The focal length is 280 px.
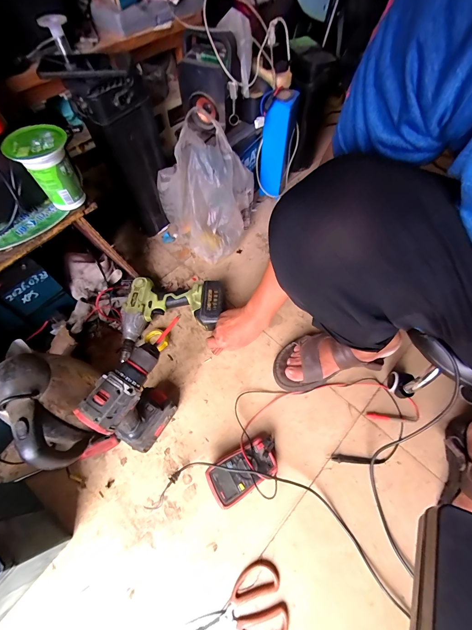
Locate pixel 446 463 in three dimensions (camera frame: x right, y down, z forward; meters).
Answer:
(0.438, 0.309, 0.564)

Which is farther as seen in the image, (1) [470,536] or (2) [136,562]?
(2) [136,562]

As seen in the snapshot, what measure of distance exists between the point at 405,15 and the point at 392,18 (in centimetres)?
1.6

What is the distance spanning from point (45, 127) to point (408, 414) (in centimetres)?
87.4

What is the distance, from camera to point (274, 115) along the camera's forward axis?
736mm

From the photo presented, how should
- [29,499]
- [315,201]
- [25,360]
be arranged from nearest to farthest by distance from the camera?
[315,201] → [25,360] → [29,499]

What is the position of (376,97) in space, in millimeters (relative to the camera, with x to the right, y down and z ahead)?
(116, -178, 228)

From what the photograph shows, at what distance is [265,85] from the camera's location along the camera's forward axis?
0.78 metres

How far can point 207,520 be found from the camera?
52.4 cm

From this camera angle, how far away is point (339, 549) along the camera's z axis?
498 mm

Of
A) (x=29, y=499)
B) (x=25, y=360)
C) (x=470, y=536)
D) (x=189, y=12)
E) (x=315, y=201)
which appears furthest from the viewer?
(x=189, y=12)

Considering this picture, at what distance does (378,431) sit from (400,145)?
556mm

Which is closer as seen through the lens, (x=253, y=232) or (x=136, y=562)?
(x=136, y=562)

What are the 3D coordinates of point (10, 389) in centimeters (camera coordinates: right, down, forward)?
(-33.4, 11.0, 41.8)

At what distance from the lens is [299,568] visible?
488mm

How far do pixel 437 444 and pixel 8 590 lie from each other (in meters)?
0.83

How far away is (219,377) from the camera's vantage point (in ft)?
2.14

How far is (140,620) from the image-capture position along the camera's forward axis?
0.46 meters

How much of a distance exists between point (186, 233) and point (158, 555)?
715 mm

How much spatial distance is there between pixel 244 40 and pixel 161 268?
24.17 inches

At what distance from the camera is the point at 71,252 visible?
717 millimetres

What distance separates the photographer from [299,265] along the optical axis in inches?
11.04
